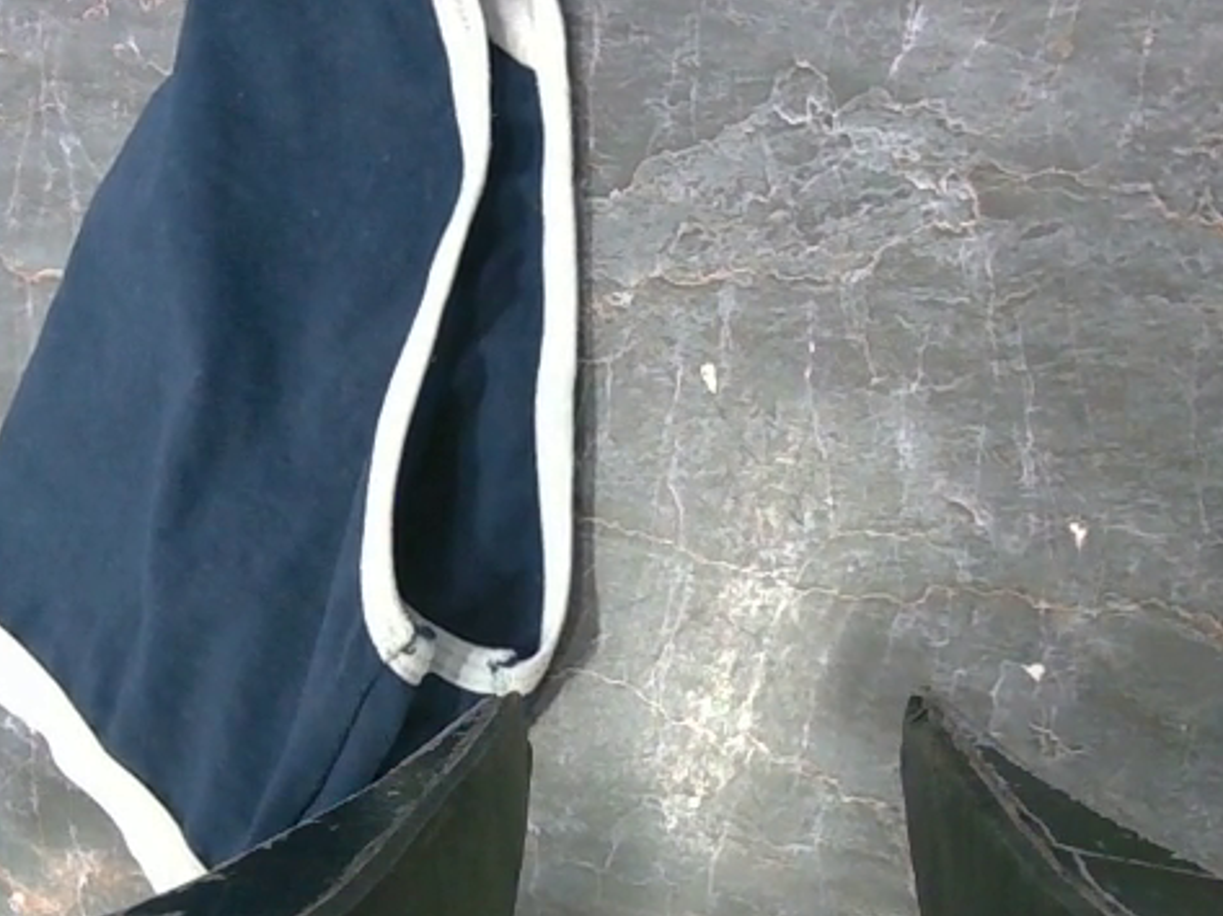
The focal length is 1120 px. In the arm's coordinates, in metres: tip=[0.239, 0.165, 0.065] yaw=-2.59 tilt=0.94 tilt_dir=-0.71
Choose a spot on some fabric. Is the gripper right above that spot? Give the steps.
Fabric: pixel (254, 570)
Going straight down, the gripper lands at: (840, 682)
Gap right in the image ≈ -0.125 m
Gap up in the image ≈ 0.020 m
Image right, in the arm's axes = (cos(yaw), sin(yaw)) = (cos(-2.59), sin(-2.59)) = (-0.852, -0.524)
Image up, in the arm's axes = (-sin(yaw), cos(yaw)) = (0.524, -0.852)
Move = gap right × image right + gap up × image up = -0.125 × (-0.852, -0.524) + 0.020 × (0.524, -0.852) = (0.117, 0.048) m
Goal = tip + move = (0.239, 0.165) + (0.117, 0.048) = (0.356, 0.213) m
Distance to move = √(0.117² + 0.048²) = 0.126 m
Lined up (within 0.02 m)? 0.126 ≥ 0.02, so no
